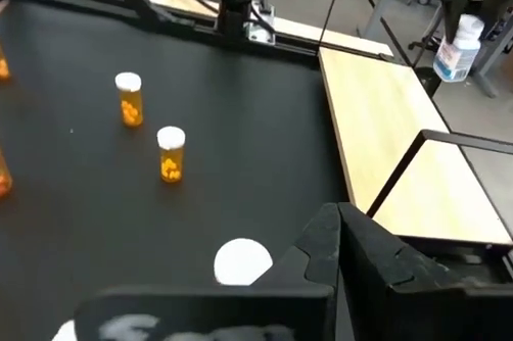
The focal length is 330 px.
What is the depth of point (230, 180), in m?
0.396
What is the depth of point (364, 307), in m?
0.075
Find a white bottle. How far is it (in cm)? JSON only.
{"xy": [456, 56], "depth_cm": 47.2}
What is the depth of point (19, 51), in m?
0.447
